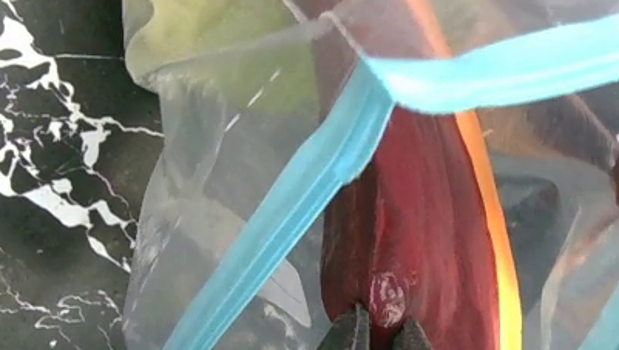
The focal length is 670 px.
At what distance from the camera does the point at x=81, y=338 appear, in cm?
32.7
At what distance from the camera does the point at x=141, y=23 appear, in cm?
31.1
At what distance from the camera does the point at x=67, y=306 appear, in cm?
32.2
